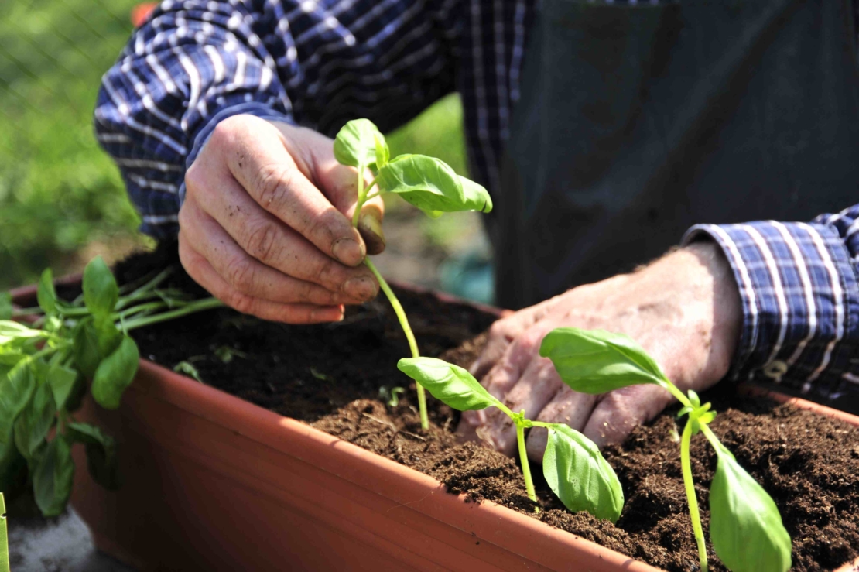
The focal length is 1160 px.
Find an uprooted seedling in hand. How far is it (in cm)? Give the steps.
Pixel: (408, 186)
Endpoints: (367, 119), (427, 426)
Size in pixels = √((427 - 367)² + (426 - 119)²) = 313 px
Real size ≈ 19.0 cm
Distance = focal length × real size / size in pixels = 1160 × 19.0 / 313 = 70.4 cm
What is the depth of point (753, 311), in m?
0.79
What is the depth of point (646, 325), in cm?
78.9
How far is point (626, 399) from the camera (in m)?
0.76
